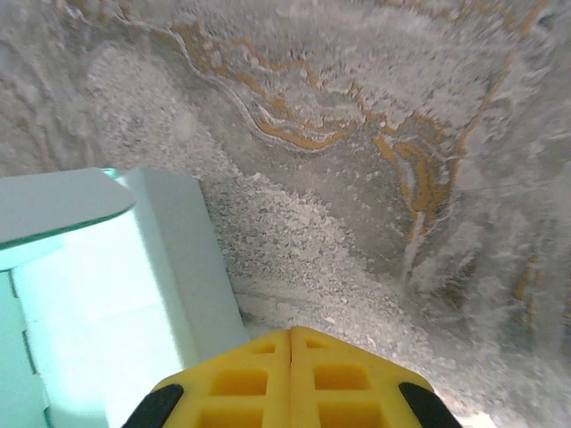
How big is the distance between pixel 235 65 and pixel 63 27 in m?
0.10

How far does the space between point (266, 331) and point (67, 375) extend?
12.6 centimetres

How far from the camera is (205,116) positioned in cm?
13.8

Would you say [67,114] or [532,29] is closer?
[532,29]

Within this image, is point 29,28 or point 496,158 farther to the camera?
point 29,28

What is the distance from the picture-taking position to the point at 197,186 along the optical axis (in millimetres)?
139

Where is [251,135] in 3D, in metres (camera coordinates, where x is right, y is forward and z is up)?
(-0.013, 0.130, 0.030)

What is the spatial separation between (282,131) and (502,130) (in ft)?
0.22

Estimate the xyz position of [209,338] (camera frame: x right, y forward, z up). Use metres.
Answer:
(-0.025, 0.111, -0.040)

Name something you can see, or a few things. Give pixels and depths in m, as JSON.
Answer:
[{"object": "box wall", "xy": [169, 258], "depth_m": 0.104}]

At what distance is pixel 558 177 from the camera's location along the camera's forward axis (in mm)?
92

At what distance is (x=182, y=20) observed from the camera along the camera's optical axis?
13.9cm

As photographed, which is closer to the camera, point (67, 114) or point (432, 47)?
point (432, 47)

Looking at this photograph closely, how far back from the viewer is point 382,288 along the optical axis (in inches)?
4.49

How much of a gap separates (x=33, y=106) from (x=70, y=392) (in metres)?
0.15

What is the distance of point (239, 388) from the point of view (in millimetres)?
73

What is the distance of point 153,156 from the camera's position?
0.495 feet

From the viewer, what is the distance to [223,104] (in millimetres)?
134
